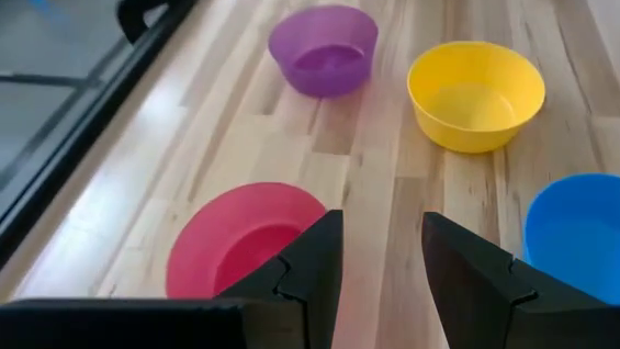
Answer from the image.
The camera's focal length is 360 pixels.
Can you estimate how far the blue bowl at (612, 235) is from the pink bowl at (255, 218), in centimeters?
Around 28.3 centimeters, point to point.
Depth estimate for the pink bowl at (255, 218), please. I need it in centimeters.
It's about 29.5 centimeters away.
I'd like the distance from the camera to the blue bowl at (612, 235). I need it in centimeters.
I'd say 27.2 centimeters.
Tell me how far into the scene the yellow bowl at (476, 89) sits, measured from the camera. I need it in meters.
Roughly 0.371 meters.
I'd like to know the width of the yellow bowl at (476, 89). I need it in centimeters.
I'd say 11.5 centimeters.
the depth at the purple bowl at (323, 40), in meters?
0.440 meters from the camera.
